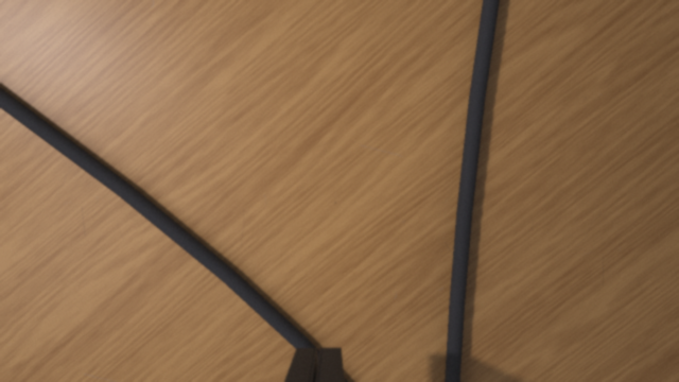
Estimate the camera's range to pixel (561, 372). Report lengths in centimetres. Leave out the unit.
18.7
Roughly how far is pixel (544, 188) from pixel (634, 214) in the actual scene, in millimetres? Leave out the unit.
41
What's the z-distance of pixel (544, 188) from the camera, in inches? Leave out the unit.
7.1
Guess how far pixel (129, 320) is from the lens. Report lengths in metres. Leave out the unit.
0.187
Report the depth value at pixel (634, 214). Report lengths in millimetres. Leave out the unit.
181
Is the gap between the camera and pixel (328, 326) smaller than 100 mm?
no
